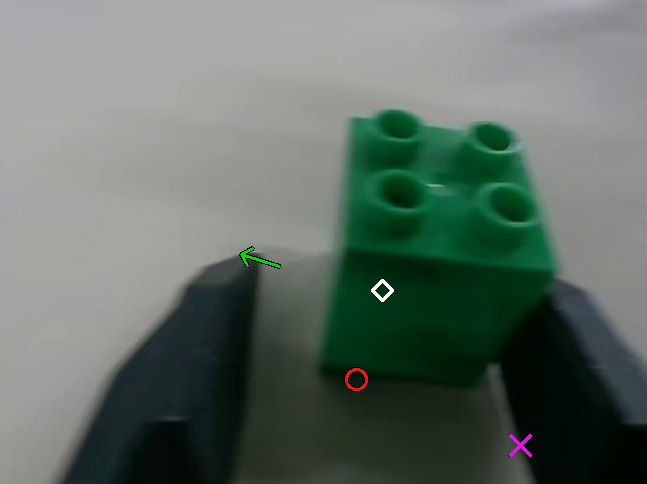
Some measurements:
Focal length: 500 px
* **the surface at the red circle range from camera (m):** 0.087
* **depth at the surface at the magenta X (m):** 0.074
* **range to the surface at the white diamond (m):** 0.077
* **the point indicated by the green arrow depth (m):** 0.101
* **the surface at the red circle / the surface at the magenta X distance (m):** 0.028
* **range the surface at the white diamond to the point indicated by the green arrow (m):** 0.036
